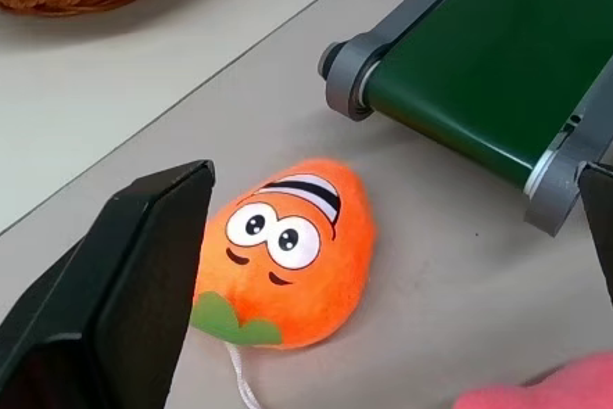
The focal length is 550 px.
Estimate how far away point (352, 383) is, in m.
0.22
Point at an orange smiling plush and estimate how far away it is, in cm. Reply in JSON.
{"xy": [287, 248], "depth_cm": 21.0}
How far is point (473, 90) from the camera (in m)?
0.22
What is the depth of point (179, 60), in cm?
34.2
